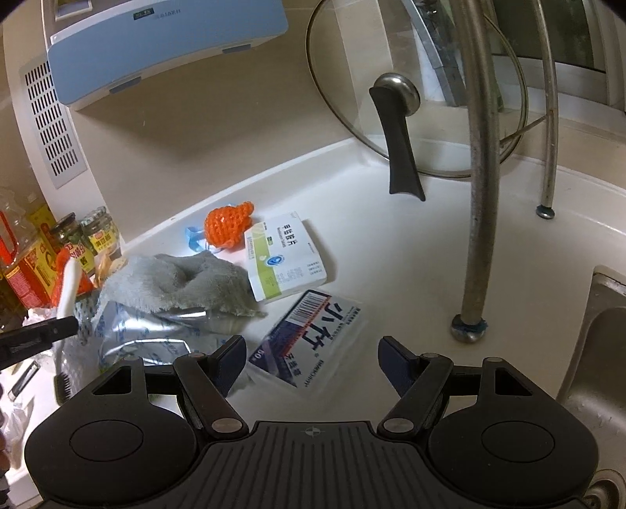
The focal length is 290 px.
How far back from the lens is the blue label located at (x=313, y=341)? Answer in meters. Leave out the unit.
0.189
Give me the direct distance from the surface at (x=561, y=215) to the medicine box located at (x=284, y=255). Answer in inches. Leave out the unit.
14.1
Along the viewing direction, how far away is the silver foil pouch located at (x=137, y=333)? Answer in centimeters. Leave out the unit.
18.7
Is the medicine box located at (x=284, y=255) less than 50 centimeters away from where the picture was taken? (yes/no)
Yes
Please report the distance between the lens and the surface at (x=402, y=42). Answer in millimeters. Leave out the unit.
355
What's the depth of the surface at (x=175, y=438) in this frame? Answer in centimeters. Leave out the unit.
4.9
